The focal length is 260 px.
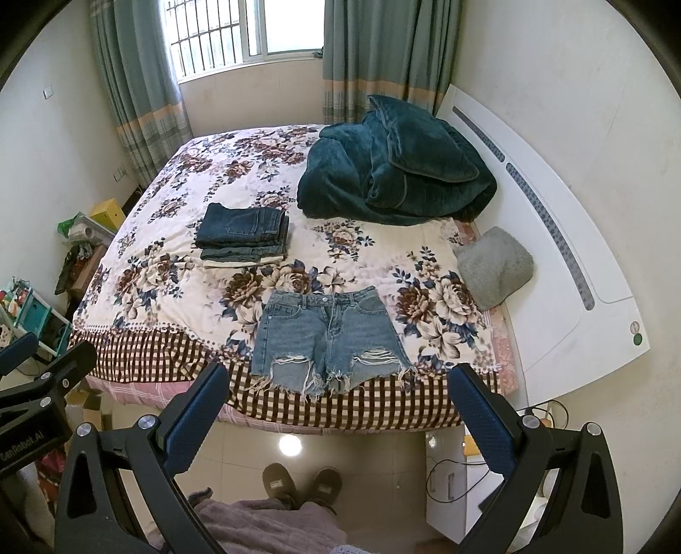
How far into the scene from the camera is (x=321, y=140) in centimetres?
122.2

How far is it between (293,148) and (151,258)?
1042 millimetres

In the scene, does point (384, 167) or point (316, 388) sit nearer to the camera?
point (316, 388)

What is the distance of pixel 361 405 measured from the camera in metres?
0.71

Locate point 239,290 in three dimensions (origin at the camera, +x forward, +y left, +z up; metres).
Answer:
(0.908, 0.356, -0.003)

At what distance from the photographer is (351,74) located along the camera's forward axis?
4.597 feet

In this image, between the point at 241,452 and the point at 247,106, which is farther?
the point at 247,106

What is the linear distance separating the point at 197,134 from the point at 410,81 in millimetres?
1877

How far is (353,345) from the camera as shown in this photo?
0.80 metres

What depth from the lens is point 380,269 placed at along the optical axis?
0.98 m

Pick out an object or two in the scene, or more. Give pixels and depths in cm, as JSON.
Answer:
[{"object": "light-blue frayed denim shorts", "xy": [328, 337], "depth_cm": 82.3}]

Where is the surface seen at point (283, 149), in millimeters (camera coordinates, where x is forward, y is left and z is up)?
(1439, 336, 870)

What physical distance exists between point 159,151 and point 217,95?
0.82m

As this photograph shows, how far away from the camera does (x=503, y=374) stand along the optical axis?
2.495 ft

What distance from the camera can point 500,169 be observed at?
95.6 centimetres

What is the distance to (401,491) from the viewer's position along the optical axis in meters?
0.92

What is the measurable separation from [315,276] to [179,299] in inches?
20.99

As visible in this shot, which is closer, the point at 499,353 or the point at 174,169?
the point at 499,353
